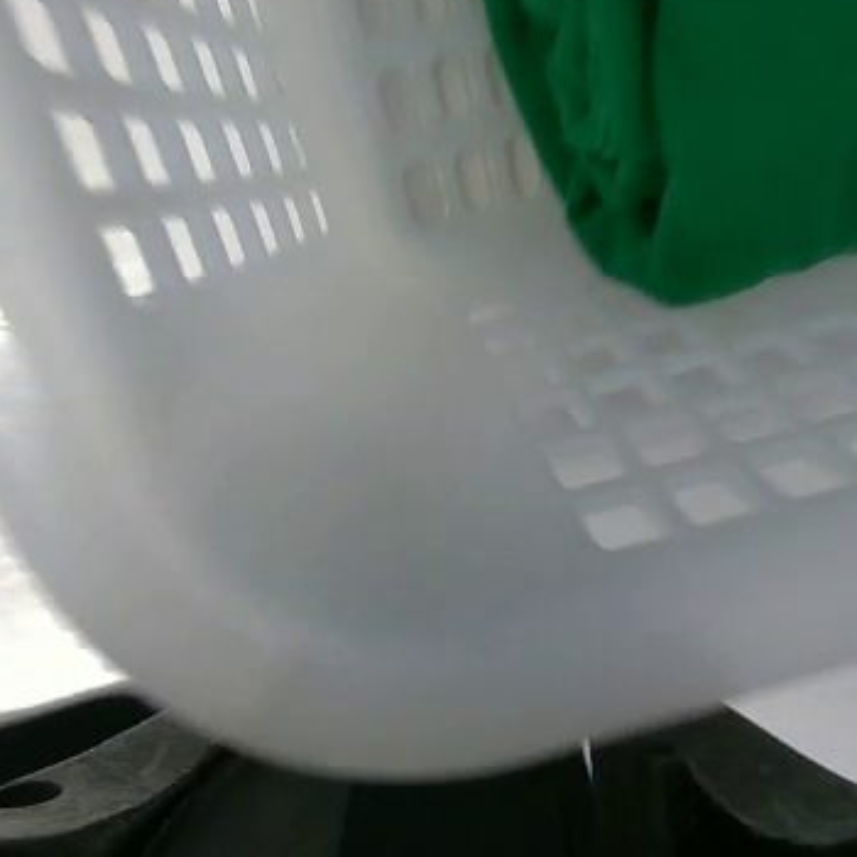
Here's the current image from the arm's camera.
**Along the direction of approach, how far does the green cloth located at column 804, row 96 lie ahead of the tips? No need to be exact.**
Roughly 2 inches

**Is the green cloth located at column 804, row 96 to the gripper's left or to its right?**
Right

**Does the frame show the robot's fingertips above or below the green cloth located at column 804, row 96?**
Below

